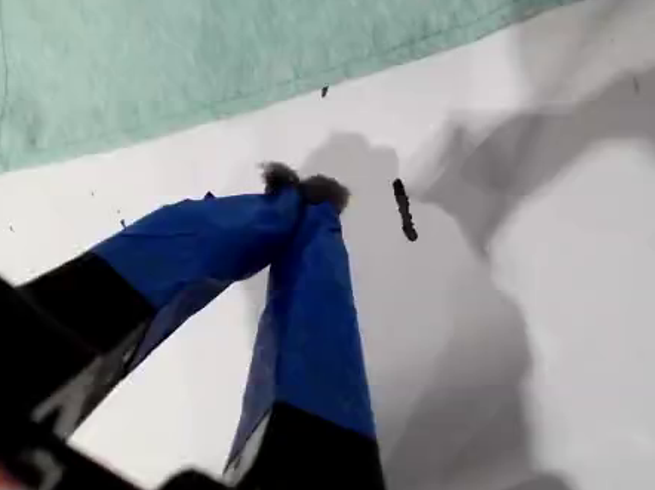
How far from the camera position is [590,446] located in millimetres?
186

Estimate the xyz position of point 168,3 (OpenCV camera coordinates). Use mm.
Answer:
(-48, -72, 216)

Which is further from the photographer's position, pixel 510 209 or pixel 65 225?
pixel 65 225

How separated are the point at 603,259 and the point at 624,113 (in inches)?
1.36

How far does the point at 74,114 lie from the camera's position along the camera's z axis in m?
0.237

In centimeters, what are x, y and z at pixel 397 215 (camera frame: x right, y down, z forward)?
(1.9, -0.8, 19.7)

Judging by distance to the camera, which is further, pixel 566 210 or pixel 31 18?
pixel 31 18

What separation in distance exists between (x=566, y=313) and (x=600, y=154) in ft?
0.129

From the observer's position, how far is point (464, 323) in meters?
0.194

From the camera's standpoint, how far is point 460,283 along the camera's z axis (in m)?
0.193

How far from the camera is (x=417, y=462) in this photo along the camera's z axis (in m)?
0.206

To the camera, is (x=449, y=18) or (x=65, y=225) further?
(x=65, y=225)

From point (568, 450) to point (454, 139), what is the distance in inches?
3.30

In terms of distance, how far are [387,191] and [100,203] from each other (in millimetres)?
100

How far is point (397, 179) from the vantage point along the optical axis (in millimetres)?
196

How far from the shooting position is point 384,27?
0.626 feet

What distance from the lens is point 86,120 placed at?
0.773 ft

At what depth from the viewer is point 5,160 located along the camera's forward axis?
0.253 metres

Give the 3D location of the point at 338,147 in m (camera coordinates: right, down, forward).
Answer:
(0.003, -0.027, 0.201)

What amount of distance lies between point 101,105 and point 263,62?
0.200ft

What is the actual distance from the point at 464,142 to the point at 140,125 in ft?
0.337
